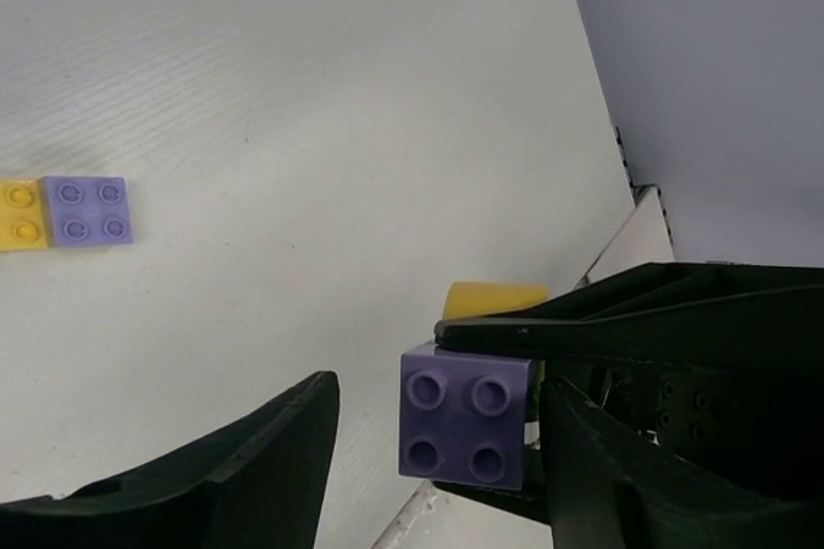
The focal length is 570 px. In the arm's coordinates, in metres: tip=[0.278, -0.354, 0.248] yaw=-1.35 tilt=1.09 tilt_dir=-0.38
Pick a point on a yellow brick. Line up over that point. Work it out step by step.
Yellow brick: pixel (23, 232)
Going straight down, the gripper lands at: (434, 385)
Offset right in the image: about -0.051 m
Offset up in the image: about 0.050 m
Image right, in the arm's axes = (cos(yaw), sin(yaw)) = (cos(-1.35), sin(-1.35)) = (0.219, -0.976)
Image up, in the arm's axes = (-sin(yaw), cos(yaw)) = (0.976, 0.219)
Move = offset right * image right + offset up * image up = -0.051 * (0.219, -0.976) + 0.050 * (0.976, 0.219) = (0.038, 0.061) m
New position = tip + move = (0.278, -0.354) + (0.038, 0.061) = (0.316, -0.293) m
Distance to move = sqrt(0.038^2 + 0.061^2) = 0.072 m
Lined up to begin with (within 0.02 m)? 0.072 >= 0.02, so no
